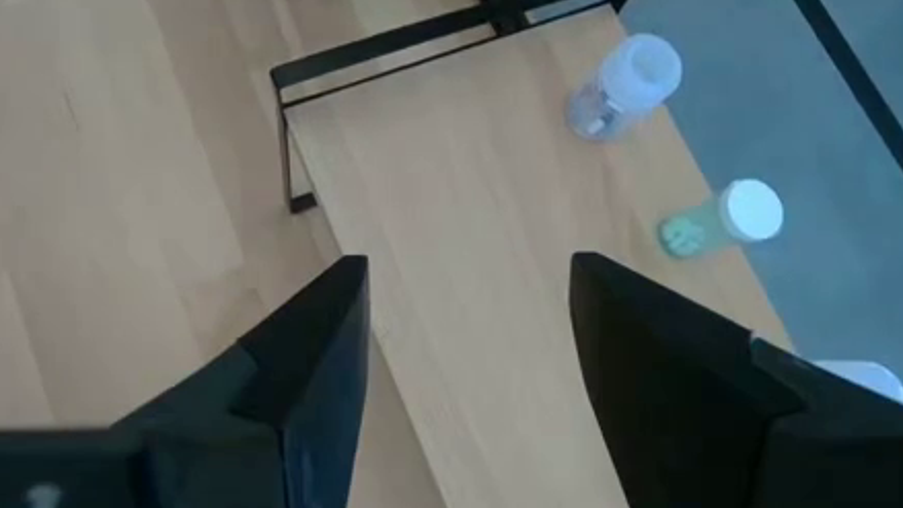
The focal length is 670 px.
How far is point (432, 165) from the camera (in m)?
0.334
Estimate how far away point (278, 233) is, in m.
0.457
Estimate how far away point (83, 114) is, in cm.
45.9
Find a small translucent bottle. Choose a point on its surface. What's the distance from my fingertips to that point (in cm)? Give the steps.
Where the fingertips would meet: pixel (467, 291), depth: about 10.9 cm
Small translucent bottle: pixel (636, 81), depth: about 29.9 cm
Ahead = object depth - fingertip depth = 29.9 - 10.9 = 19.0 cm
Right of the fingertips: about 9.5 cm
Down from the fingertips: about -6.2 cm
Total distance = sqrt(ahead^2 + right^2 + down^2) = sqrt(19.0^2 + 9.5^2 + (-6.2)^2) = 22.1 cm
